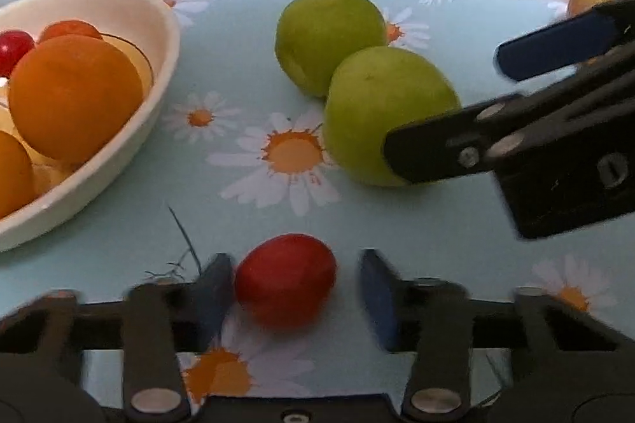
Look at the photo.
- object width the small red fruit at (287, 277): 2.9 cm.
- the larger orange fruit at (74, 90) observed depth: 17.4 cm.
- the small red fruit at (287, 277) distance from lens: 14.3 cm.
